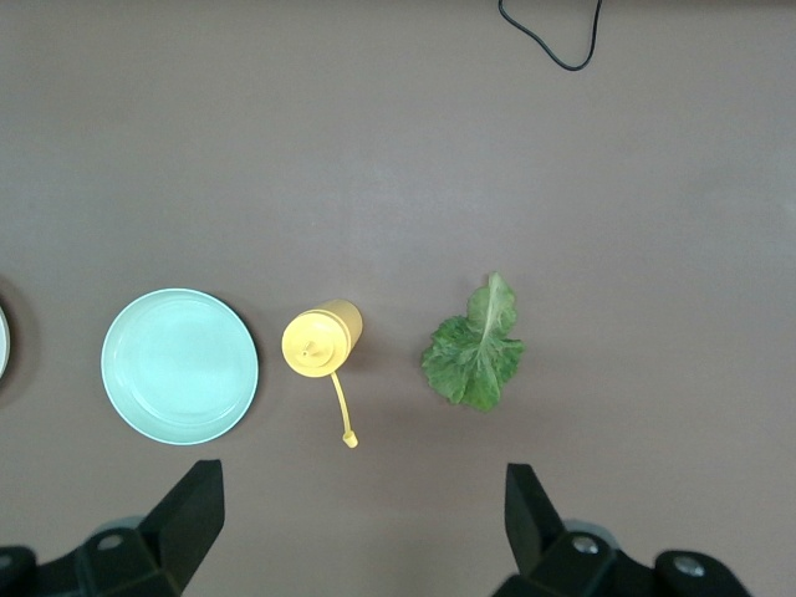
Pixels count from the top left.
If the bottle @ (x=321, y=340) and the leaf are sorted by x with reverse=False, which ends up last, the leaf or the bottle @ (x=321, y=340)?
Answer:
the leaf
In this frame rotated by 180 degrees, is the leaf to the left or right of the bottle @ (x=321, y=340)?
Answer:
left
